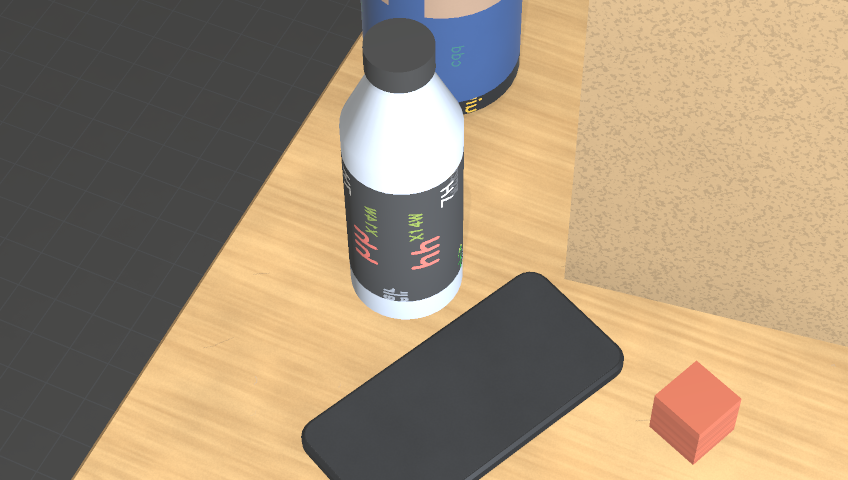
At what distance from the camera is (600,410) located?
82.3 cm

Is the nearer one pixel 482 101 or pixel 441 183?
pixel 441 183

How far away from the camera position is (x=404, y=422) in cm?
81.1

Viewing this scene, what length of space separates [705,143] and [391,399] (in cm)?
18.4

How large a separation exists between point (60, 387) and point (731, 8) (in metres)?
1.102

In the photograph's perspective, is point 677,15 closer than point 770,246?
Yes

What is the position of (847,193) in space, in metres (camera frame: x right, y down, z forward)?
(0.177, -0.019, 0.756)

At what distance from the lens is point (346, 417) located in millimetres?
813

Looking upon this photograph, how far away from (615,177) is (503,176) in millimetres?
118

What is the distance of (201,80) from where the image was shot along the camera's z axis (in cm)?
188.7

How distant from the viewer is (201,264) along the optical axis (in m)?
1.749

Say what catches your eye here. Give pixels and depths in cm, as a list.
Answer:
- phone [468, 391]: 82.0 cm
- block [694, 412]: 79.0 cm

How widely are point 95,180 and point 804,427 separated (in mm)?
1123

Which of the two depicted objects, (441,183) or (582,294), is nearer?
(441,183)

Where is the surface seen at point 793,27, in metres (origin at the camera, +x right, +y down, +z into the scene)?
(0.141, -0.081, 0.689)

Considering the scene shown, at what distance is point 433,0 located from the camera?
0.849 m

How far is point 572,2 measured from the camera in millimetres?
972

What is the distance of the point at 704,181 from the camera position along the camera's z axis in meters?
0.777
